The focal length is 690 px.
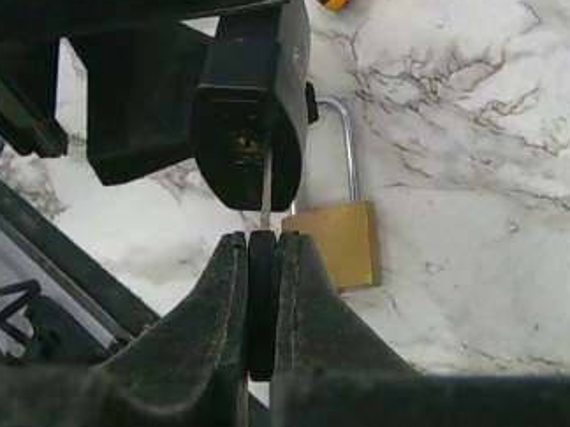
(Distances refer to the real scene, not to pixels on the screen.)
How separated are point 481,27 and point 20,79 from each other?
0.808 feet

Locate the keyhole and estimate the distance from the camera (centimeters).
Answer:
(247, 148), 18.0 centimeters

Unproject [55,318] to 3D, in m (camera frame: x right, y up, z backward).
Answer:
(-0.165, -0.075, -0.506)

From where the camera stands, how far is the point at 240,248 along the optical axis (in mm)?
134

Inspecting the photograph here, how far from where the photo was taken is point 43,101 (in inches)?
8.46

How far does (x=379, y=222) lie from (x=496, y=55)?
4.22 inches

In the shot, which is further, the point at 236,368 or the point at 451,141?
the point at 451,141

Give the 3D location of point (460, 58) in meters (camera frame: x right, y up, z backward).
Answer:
(0.093, 0.082, -0.360)

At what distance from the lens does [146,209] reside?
0.483 meters

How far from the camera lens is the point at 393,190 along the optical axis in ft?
1.216

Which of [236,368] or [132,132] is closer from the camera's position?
[236,368]

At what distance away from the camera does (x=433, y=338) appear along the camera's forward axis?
13.55 inches

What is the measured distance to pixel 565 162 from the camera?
1.047 ft

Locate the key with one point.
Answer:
[264, 208]

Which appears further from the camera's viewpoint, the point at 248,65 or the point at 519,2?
the point at 519,2

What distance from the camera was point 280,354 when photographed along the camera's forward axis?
87 mm

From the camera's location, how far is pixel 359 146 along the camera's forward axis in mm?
388

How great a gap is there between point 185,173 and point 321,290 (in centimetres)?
36.6

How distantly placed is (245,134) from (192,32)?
83mm
